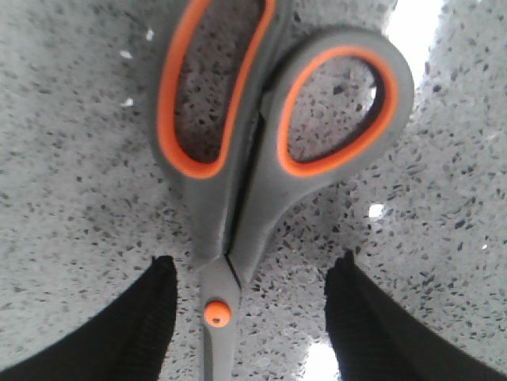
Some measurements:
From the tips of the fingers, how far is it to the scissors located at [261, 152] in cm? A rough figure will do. 4 centimeters
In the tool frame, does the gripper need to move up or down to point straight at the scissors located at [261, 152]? up
